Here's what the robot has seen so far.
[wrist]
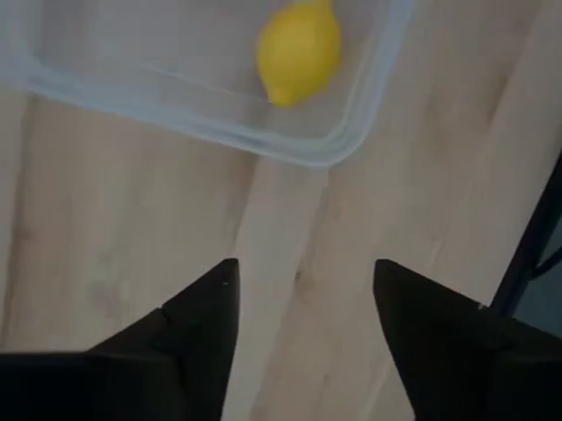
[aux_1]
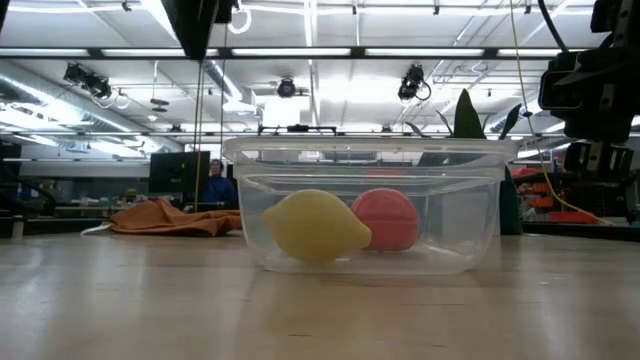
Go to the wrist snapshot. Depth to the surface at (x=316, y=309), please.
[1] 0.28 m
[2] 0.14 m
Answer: [1] 0.28 m
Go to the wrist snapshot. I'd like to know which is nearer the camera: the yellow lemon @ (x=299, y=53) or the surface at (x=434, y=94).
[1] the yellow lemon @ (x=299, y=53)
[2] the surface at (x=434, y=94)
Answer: [1] the yellow lemon @ (x=299, y=53)
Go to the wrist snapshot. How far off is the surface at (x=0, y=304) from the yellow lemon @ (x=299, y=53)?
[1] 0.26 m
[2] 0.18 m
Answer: [1] 0.26 m
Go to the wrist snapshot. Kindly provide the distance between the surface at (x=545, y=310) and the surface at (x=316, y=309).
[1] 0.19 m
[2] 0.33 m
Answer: [1] 0.19 m
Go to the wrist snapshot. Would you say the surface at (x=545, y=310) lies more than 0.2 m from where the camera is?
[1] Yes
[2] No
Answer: [1] Yes
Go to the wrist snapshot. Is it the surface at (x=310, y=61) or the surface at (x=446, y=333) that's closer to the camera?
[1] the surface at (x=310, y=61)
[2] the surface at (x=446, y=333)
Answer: [2] the surface at (x=446, y=333)
